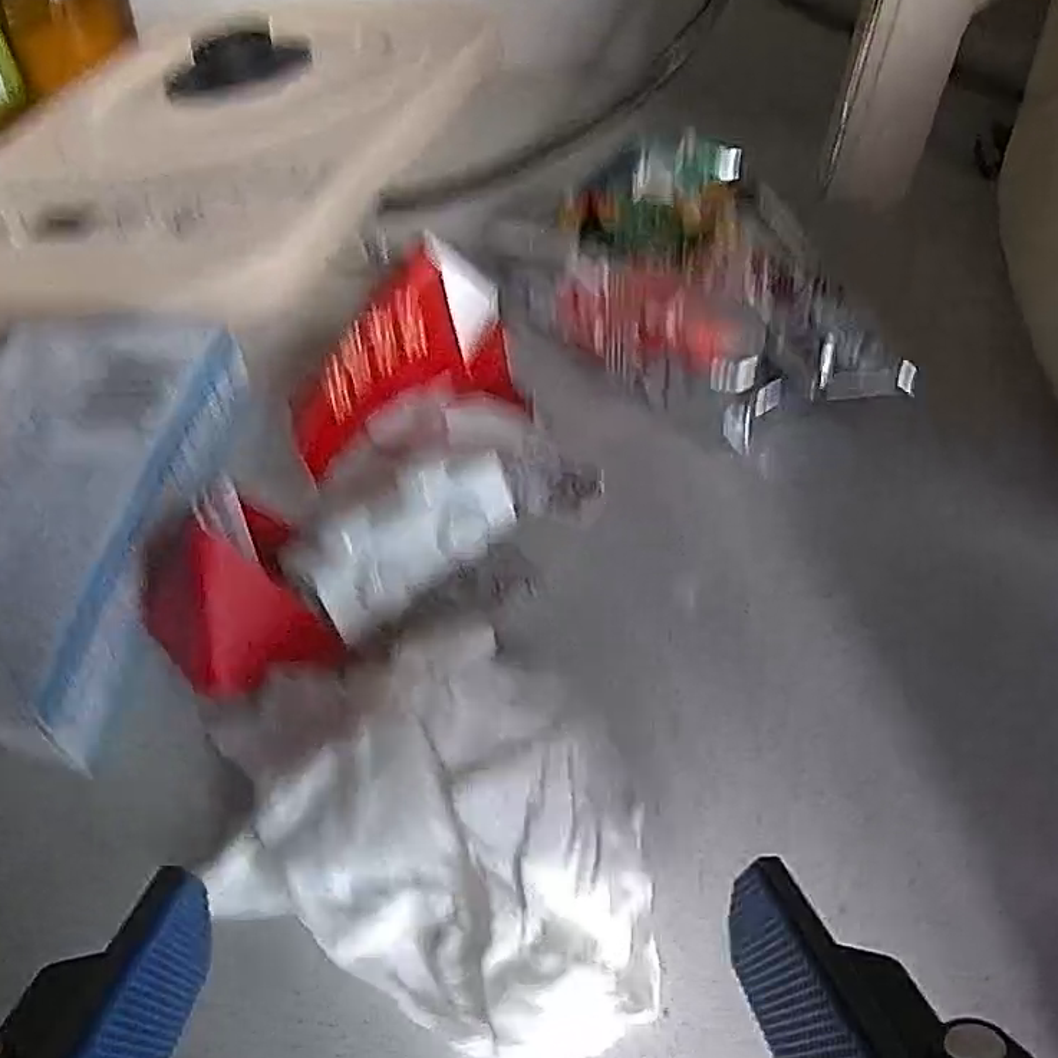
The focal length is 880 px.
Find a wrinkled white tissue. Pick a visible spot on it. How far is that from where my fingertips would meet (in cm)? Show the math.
Where the fingertips would meet: pixel (474, 881), depth ≈ 12.9 cm
Wrinkled white tissue: pixel (447, 823), depth ≈ 12.7 cm
Forward = object depth - fingertip depth = 12.7 - 12.9 = -0.2 cm
Right of the fingertips ≈ -0.4 cm
Down from the fingertips ≈ -1.0 cm
Distance = sqrt(forward^2 + right^2 + down^2) = sqrt((-0.2)^2 + (-0.4)^2 + (-1.0)^2) = 1.1 cm
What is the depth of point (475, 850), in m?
0.126
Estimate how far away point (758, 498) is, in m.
0.180
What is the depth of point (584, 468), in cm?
18.5
